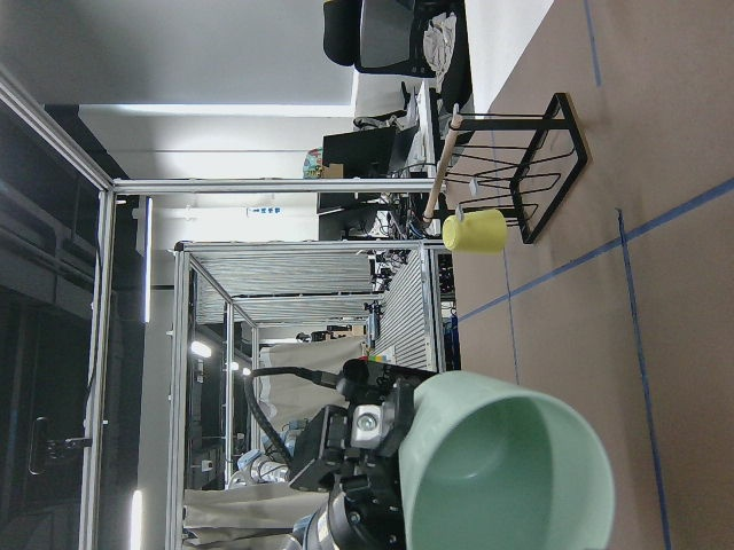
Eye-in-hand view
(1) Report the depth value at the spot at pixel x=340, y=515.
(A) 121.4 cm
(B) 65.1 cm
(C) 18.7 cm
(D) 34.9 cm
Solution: D
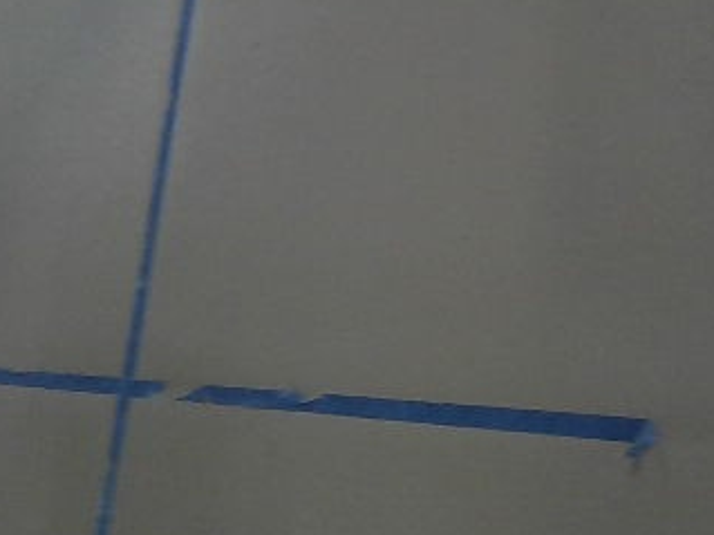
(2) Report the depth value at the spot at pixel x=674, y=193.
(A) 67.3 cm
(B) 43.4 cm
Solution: B
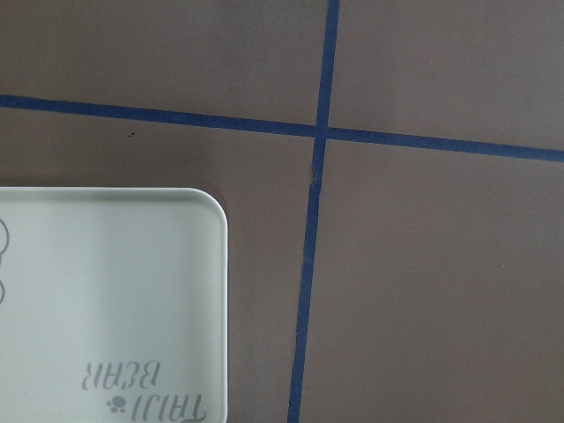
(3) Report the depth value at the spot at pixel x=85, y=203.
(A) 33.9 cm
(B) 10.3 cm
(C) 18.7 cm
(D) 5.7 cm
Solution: A
